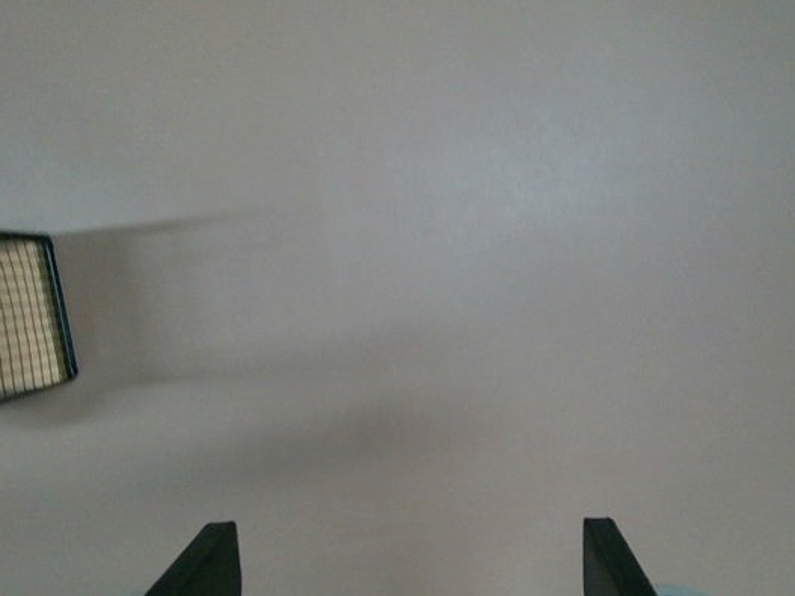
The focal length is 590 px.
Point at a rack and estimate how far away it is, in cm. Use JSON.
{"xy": [17, 319], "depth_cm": 60.3}
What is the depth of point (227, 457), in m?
0.648
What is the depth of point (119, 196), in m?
0.616
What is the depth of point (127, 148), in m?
0.610
